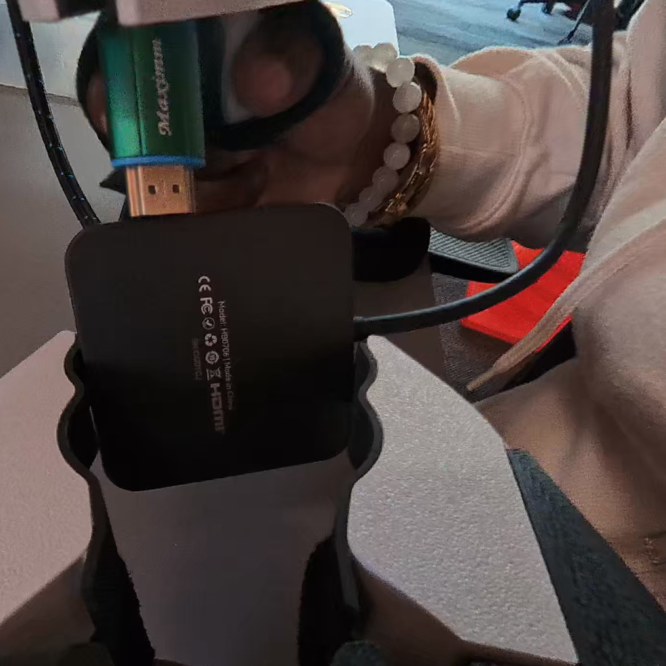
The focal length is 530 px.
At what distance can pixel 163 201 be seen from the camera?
10.5cm

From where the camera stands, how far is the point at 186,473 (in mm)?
115

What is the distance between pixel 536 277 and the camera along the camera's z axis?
169 mm

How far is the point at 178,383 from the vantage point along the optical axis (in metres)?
0.11

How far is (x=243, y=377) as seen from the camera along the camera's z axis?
0.380 feet

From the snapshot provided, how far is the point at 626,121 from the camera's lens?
29.3cm

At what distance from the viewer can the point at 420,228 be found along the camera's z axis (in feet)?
1.00

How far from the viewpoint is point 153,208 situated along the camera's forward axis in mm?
105

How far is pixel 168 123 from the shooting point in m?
0.10
